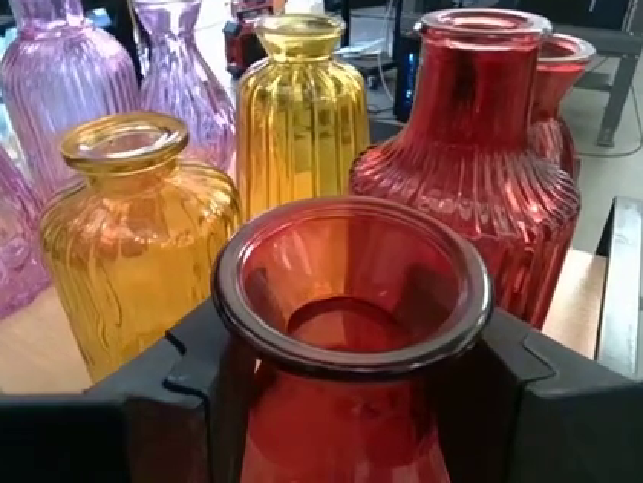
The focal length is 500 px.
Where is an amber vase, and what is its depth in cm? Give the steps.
Location: (137, 227)
Edges: (49, 268), (235, 195)
Apparent span = √((235 − 49)² + (268 − 195)²) = 200 px
Physical span ≈ 5.8 cm
Distance from the camera = focal length × physical span / apparent span = 500 × 5.8 / 200 = 14.5 cm
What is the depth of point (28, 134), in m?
0.23
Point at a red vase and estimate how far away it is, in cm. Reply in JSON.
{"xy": [351, 284], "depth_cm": 9.6}
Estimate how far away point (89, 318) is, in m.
0.15
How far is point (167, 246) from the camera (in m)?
0.14
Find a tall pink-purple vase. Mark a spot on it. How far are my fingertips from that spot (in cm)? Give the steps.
Where the fingertips would meet: at (338, 294), depth ≈ 10.9 cm
Tall pink-purple vase: at (69, 85), depth ≈ 22.5 cm
Ahead = object depth − fingertip depth = 22.5 − 10.9 = 11.6 cm
Right of the fingertips ≈ -11.1 cm
Down from the fingertips ≈ -7.5 cm
Total distance = √(ahead² + right² + down²) = √(11.6² + (-11.1)² + (-7.5)²) = 17.7 cm
